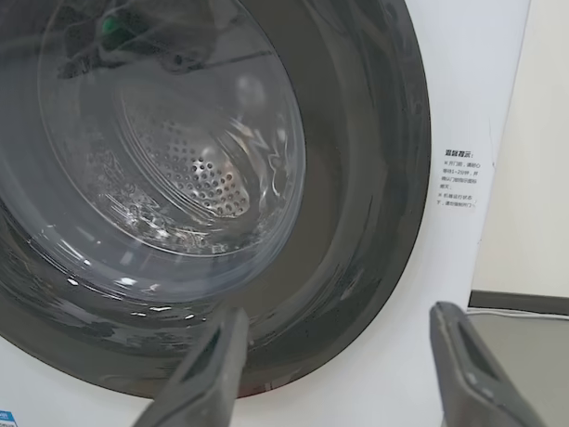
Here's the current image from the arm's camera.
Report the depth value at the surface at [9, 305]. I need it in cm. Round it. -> 48
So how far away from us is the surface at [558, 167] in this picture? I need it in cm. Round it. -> 70
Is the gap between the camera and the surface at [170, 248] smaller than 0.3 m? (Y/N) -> N.
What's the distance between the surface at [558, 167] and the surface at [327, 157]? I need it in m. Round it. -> 0.56
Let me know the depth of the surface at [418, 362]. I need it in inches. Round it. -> 17
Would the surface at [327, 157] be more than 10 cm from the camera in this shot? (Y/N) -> Y.
